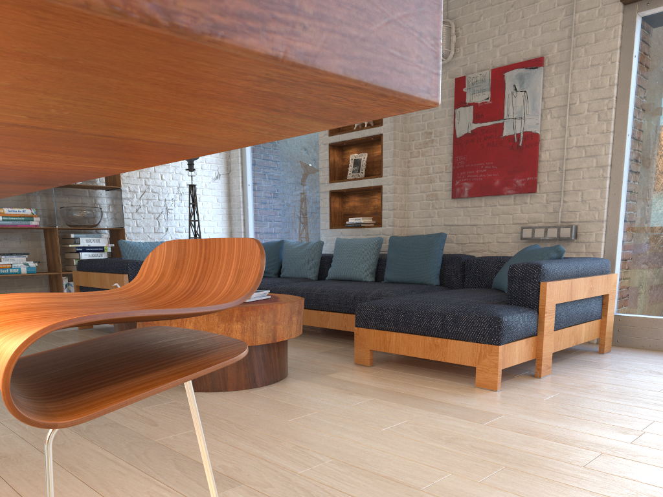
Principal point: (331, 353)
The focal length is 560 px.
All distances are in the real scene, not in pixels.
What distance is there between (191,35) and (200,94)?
9 centimetres

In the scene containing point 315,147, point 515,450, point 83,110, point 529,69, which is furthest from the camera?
point 315,147

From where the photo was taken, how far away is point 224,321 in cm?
282

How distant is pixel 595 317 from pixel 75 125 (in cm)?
377

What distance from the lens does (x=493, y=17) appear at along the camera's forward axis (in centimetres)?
434

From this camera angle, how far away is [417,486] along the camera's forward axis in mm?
1775

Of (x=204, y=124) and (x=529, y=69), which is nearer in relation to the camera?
(x=204, y=124)

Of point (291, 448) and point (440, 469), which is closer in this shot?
point (440, 469)

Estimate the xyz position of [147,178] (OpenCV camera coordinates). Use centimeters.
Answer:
(-204, -194, 628)

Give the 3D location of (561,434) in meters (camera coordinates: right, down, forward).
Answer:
(0.91, 0.32, 2.24)

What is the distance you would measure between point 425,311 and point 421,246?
4.62 ft

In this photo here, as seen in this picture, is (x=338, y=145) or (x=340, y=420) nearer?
(x=340, y=420)

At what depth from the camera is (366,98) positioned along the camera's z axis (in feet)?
1.16

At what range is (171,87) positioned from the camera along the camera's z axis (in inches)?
12.7

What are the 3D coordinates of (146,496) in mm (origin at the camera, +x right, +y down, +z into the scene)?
(-570, 437, 1733)

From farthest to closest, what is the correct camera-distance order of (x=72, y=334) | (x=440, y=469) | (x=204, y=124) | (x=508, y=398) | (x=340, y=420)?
(x=72, y=334)
(x=508, y=398)
(x=340, y=420)
(x=440, y=469)
(x=204, y=124)

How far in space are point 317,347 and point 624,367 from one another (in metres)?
2.03

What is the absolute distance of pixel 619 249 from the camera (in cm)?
401

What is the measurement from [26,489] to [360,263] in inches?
137

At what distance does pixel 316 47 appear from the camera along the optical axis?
0.30m

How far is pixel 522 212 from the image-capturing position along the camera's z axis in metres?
4.39

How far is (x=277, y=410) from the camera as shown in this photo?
8.54 ft

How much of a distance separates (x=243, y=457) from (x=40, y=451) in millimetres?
786
